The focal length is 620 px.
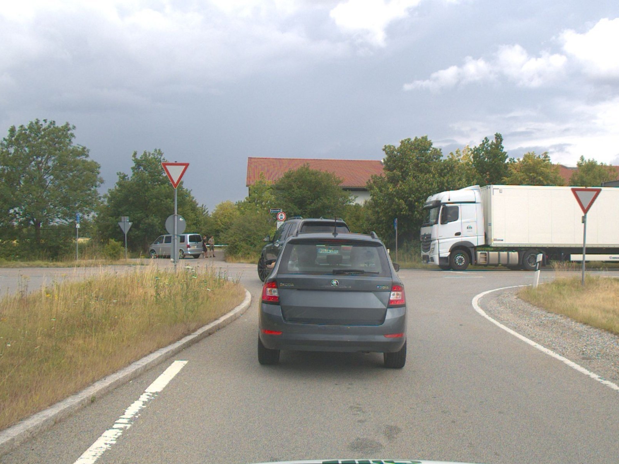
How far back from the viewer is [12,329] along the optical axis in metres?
7.80

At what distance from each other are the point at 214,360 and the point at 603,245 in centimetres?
2807

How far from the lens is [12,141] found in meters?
39.1

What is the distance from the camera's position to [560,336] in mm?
9607

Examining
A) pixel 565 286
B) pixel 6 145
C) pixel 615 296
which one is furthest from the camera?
pixel 6 145

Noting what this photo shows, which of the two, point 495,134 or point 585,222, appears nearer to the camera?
point 585,222

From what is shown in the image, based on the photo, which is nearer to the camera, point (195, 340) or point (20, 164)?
point (195, 340)

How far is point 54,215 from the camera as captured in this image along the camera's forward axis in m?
40.8

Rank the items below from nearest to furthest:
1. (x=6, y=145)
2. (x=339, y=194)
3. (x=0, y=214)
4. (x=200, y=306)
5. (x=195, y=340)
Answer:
(x=195, y=340) → (x=200, y=306) → (x=0, y=214) → (x=6, y=145) → (x=339, y=194)

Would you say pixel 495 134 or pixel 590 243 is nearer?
pixel 590 243

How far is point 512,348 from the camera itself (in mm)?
8361

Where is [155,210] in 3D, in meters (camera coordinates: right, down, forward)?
(-13.93, -1.84, 57.33)

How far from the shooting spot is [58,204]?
38.2 meters

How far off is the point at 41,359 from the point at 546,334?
7.35m

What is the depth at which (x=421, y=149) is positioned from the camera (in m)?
42.7

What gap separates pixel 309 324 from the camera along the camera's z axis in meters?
6.23

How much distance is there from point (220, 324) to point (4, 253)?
33.9 m

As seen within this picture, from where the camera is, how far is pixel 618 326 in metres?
9.96

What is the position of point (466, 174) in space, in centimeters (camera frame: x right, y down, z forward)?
(1241, -431, 4886)

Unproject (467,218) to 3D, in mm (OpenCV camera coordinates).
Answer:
(7632, -618, 29885)

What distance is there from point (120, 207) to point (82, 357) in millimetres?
51392

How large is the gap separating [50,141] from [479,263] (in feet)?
89.2

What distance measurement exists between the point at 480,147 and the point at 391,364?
45.8 meters
